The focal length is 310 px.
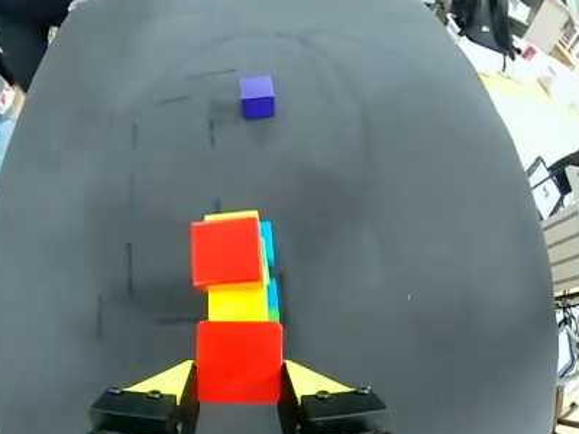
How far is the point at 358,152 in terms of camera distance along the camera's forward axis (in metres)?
0.29

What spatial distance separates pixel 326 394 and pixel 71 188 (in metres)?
0.31

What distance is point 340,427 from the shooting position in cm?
7.0

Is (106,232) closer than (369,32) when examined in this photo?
Yes

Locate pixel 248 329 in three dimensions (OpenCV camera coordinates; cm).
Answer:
(-1.4, 4.0, 10.4)

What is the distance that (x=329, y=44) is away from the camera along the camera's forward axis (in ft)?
1.16

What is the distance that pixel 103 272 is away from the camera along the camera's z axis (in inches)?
9.24

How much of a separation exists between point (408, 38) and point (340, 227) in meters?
0.33

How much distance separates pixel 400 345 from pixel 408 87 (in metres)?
0.29

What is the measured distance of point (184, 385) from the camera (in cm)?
8.5

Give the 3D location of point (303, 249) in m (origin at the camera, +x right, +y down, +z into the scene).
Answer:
(0.012, 0.027, 0.255)

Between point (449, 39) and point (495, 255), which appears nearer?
point (495, 255)

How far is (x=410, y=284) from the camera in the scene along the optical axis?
0.819 ft

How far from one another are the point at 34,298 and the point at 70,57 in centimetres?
37.9

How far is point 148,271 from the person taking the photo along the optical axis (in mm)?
239

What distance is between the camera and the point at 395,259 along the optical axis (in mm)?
257

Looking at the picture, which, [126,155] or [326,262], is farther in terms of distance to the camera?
[126,155]

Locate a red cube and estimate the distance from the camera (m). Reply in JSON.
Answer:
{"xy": [238, 359], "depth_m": 0.099}
